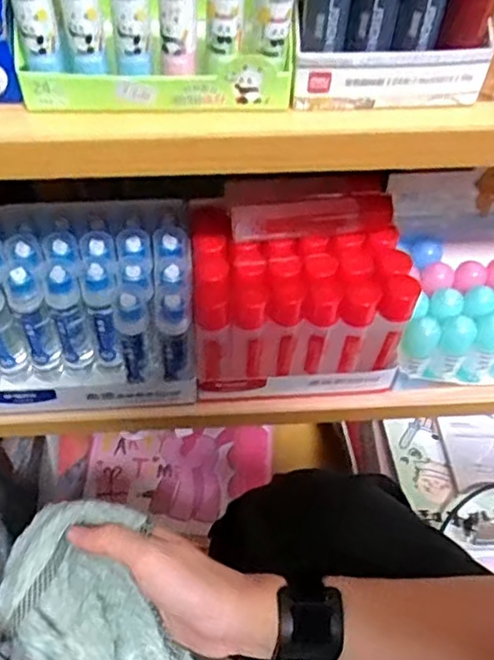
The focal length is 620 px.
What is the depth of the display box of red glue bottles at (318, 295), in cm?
52.3
